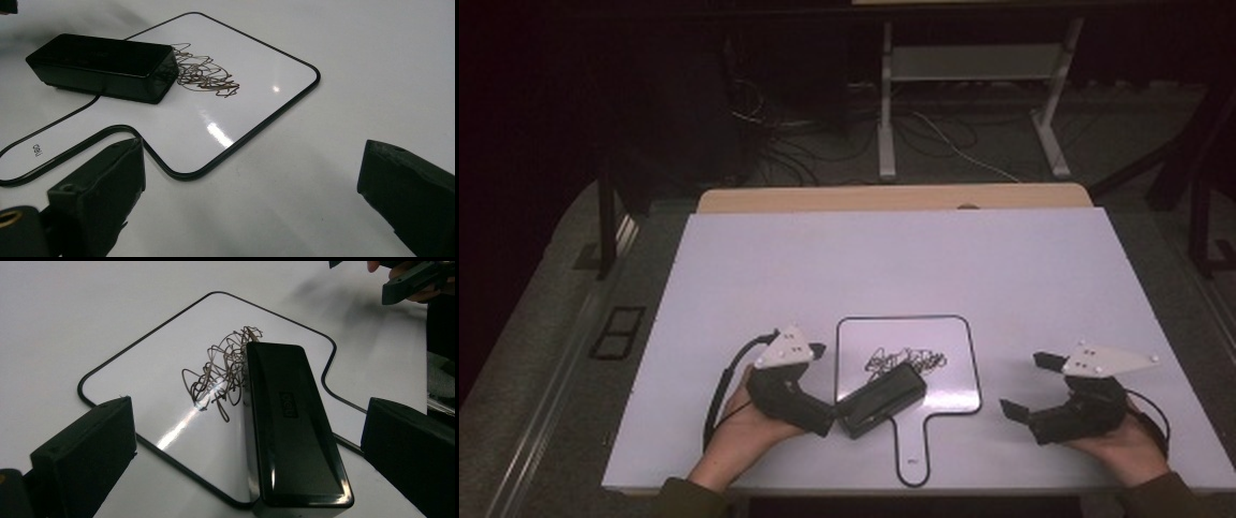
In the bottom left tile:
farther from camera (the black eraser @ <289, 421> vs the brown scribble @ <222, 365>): the brown scribble
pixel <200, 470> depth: 14.8 centimeters
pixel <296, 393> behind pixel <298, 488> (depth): 4.2 centimeters
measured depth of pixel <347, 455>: 16.8 centimeters
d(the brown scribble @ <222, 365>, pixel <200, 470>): 9.7 centimeters
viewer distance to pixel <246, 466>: 15.3 centimeters
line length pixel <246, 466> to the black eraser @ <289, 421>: 4.2 centimeters
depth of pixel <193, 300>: 28.2 centimeters
